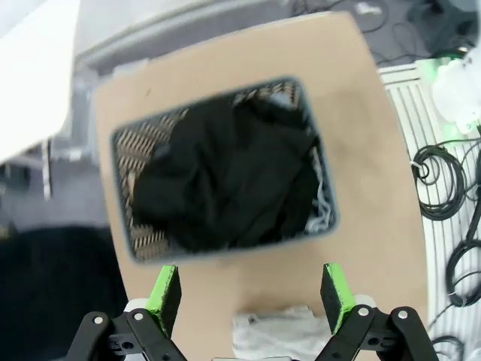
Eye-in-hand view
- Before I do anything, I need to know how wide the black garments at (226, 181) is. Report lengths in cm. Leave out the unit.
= 23.4
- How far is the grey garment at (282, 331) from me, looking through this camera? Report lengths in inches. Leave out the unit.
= 15.8
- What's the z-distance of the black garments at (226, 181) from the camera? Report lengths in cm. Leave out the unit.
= 32.1
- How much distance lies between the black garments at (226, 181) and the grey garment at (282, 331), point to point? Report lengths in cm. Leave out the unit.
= 27.7
